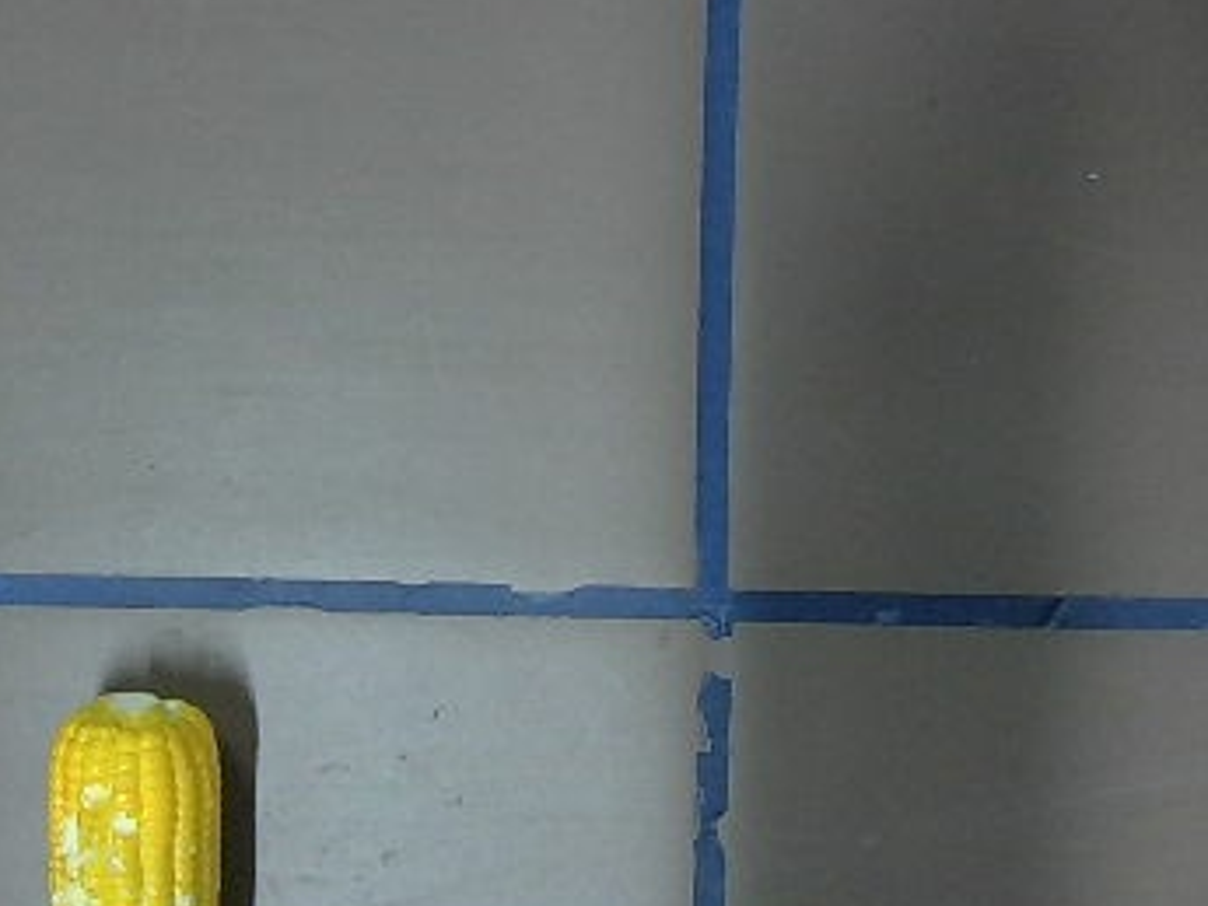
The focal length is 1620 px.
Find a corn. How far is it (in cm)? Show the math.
Location: (138, 760)
Opposite edges: (50, 893), (218, 893)
Apparent size = 218 − 50 = 168 px
Actual size ≈ 4.8 cm
Distance from the camera = focal length × actual size ÷ apparent size = 1620 × 4.8 ÷ 168 = 46.3 cm
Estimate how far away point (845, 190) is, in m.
0.483
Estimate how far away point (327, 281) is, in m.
0.494
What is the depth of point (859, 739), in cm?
50.1
